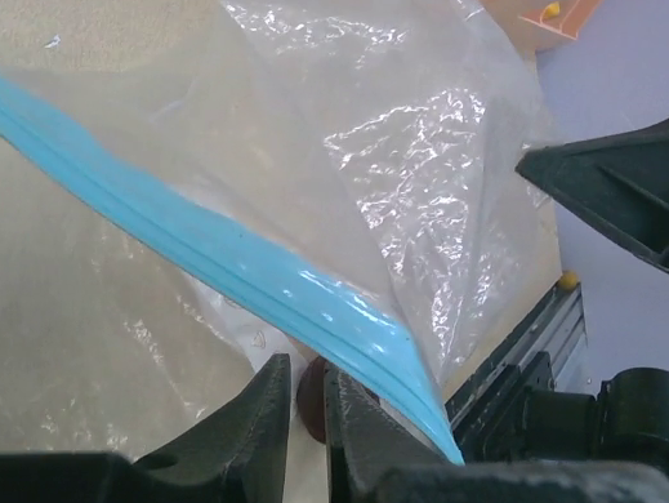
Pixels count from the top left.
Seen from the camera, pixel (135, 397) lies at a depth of 177 mm.
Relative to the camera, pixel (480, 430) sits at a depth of 401 mm.
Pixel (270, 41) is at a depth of 232 mm.
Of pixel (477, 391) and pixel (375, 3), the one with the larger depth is pixel (477, 391).
